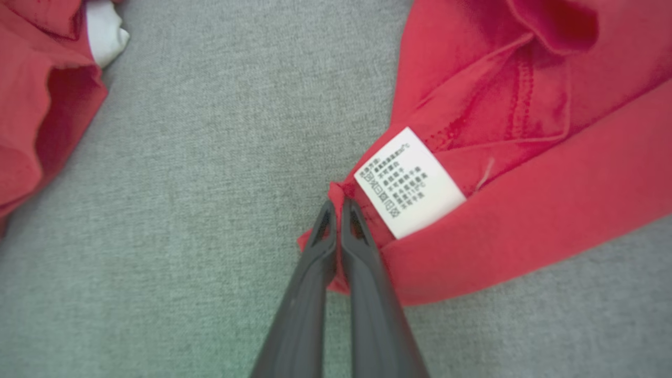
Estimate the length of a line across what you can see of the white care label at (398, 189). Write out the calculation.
Actual size ≈ 2.6 cm
Edges: (374, 207), (438, 162)
Size in pixels = √((438 - 374)² + (207 - 162)²) = 78 px
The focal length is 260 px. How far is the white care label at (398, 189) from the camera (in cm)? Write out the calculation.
Depth = focal length × actual size / size in pixels = 260 × 2.6 / 78 = 8.7 cm
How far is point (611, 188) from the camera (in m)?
0.08
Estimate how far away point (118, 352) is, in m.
0.10
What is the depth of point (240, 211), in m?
0.10
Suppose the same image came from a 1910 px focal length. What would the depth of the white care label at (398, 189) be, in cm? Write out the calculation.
Depth = focal length × actual size / size in pixels = 1910 × 2.6 / 78 = 63.7 cm
